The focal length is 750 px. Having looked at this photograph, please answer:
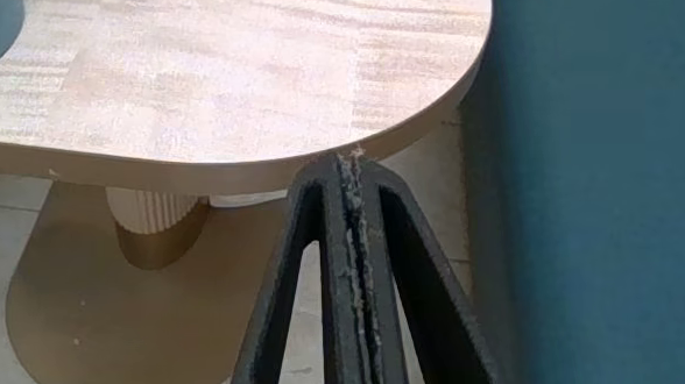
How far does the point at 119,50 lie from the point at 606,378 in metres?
0.446

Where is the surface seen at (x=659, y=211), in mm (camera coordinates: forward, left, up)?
(717, -290, -18)

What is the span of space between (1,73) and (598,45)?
2.367 feet

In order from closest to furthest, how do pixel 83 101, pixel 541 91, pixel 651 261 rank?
1. pixel 83 101
2. pixel 651 261
3. pixel 541 91

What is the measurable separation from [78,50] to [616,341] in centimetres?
47.5

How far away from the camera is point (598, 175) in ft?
2.437

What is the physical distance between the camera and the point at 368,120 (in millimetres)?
328

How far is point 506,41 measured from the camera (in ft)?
2.973

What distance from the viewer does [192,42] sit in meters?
0.354

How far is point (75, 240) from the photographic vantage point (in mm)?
1113

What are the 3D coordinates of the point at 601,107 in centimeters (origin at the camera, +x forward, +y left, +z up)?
(81.4, -26.8, 8.8)

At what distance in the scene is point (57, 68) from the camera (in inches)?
13.23

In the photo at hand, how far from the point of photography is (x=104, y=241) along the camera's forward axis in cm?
111.9

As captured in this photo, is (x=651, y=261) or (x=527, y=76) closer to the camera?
(x=651, y=261)

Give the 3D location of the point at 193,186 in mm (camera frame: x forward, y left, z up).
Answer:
(309, 63, 2)

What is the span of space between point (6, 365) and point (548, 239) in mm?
713

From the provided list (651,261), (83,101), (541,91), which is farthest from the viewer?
(541,91)

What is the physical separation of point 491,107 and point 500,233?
0.589 feet

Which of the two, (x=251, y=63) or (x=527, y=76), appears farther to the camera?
(x=527, y=76)

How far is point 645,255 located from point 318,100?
1.490 feet

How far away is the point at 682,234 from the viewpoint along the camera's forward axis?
0.699m

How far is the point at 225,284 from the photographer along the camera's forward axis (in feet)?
3.587

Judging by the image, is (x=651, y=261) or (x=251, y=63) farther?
(x=651, y=261)
